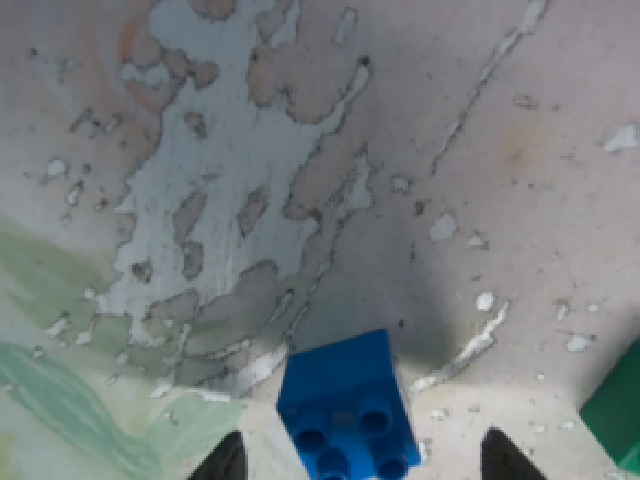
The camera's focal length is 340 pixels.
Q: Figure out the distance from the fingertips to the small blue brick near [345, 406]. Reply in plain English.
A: Distance from the claw tips to the small blue brick near [345, 406] is estimated at 1.5 cm.
